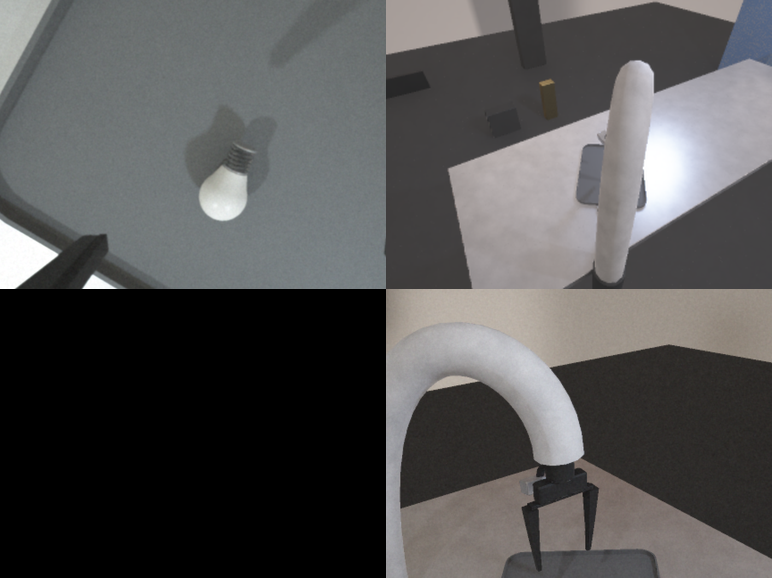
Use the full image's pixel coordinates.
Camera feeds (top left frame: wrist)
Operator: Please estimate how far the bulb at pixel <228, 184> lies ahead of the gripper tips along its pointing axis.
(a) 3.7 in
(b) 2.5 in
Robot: (b)
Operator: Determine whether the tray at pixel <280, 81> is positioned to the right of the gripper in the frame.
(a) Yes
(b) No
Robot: (a)
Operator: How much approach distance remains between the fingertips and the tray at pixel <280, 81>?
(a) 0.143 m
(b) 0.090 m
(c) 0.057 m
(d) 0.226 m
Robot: (b)
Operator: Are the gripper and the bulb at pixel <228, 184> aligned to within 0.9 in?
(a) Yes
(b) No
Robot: (a)
